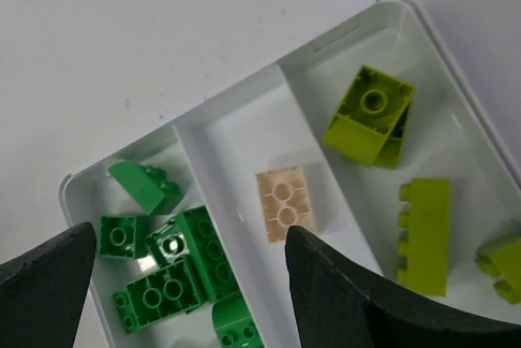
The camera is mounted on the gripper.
Would the centre of the photo get closer to the yellow-green lego seen at (x=422, y=247) if the yellow-green lego seen at (x=422, y=247) were nudged slightly rightward?
no
Would pulling the yellow-green lego seen at (x=422, y=247) to the right bring it closer to the centre of the photo?
no
